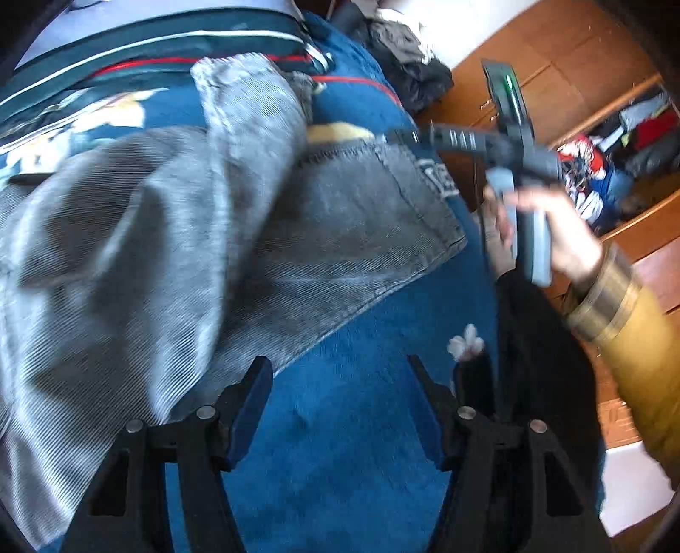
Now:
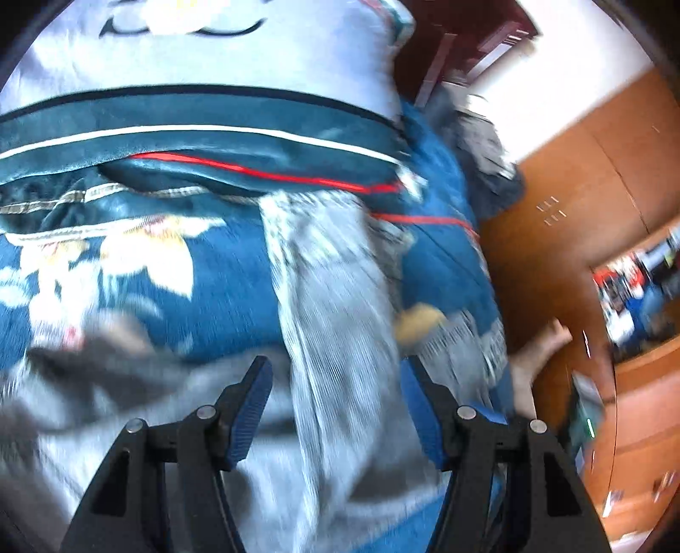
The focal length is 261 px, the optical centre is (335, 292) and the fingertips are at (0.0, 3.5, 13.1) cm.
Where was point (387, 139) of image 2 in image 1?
[288, 24]
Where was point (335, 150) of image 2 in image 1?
[247, 37]
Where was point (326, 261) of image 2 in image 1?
[241, 80]
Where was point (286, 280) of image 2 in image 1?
[210, 93]
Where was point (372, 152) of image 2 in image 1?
[276, 33]
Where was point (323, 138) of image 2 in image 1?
[235, 29]
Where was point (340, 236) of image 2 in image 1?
[251, 67]
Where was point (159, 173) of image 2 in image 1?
[116, 76]
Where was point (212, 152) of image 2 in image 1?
[154, 53]
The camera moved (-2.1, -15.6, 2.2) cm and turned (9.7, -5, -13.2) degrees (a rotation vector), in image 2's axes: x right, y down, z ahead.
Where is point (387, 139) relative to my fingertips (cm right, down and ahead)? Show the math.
Same point in image 1: (288, 24)
Lens distortion: too large to triangulate
Depth ≈ 23.3 cm
Right of the camera ≈ 5.4 cm
Down from the camera ≈ -15.7 cm
From the fingertips = (right, down, depth) − fingertips = (5.4, -15.7, 23.3) − (0.0, 3.5, 13.1) = (5.4, -19.2, 10.2) cm
Would closing now pinch that exact spot? no
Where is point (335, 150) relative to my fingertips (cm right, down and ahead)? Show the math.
Same point in image 1: (247, 37)
Lens distortion: too large to triangulate
Depth ≈ 21.0 cm
Right of the camera ≈ 0.0 cm
Down from the camera ≈ -12.7 cm
From the fingertips = (right, down, depth) − fingertips = (0.0, -12.7, 21.0) − (0.0, 3.5, 13.1) = (0.0, -16.2, 7.9) cm
Would closing now pinch that exact spot? no
